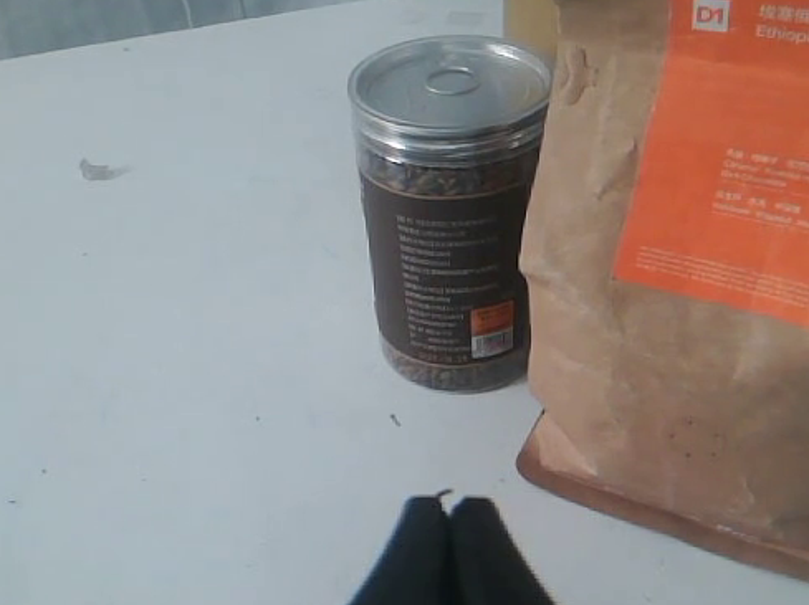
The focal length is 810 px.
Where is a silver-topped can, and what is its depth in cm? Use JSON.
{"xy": [450, 210], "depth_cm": 27.1}
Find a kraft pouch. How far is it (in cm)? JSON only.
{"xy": [738, 262], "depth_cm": 21.6}
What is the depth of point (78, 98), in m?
0.58
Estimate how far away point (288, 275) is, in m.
0.40
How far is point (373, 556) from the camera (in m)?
0.27
